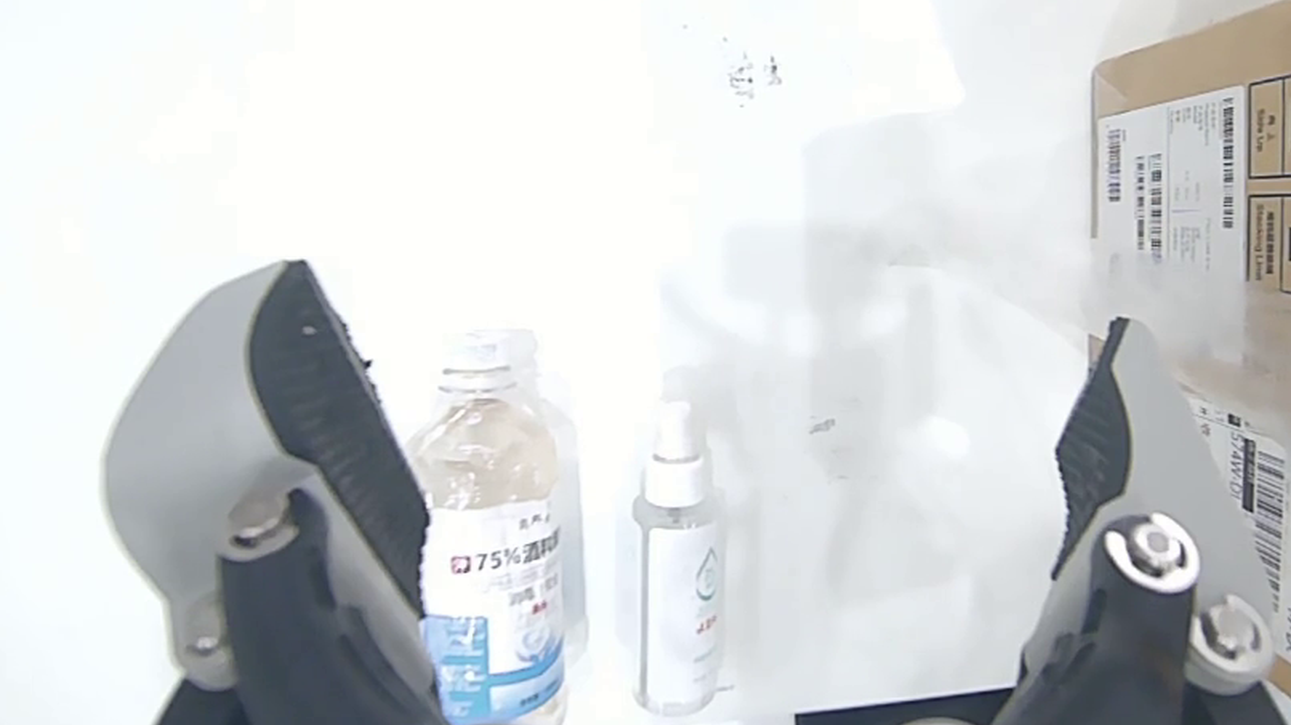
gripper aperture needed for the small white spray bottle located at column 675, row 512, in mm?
~37 millimeters.
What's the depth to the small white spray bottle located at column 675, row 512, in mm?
~336 millimeters.
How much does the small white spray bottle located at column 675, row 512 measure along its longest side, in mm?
~140 millimeters.
